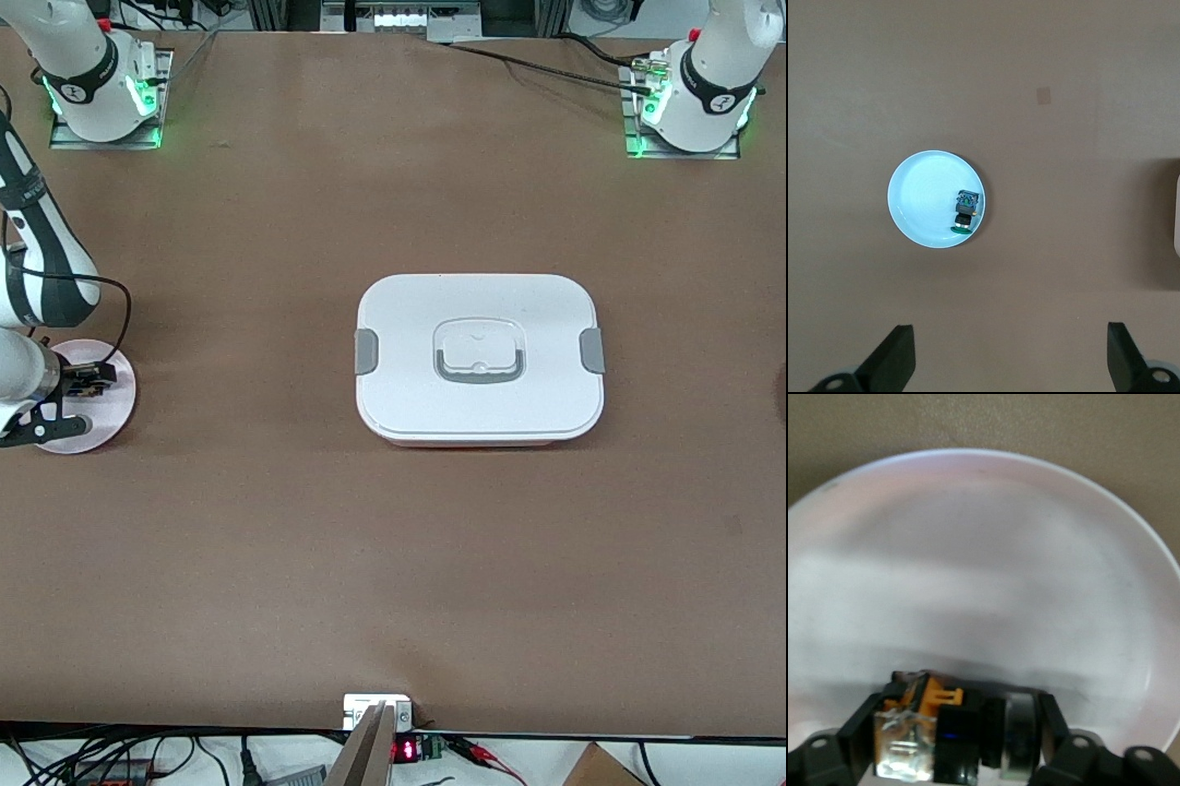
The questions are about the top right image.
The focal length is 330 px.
1. How far does the light-blue dish located at column 920, row 194 lie from the point of view of this shot, in centimetres?
Roughly 61.8 centimeters
2. In the real world, how wide is the light-blue dish located at column 920, row 194, in centimetres?
Roughly 18.4 centimeters
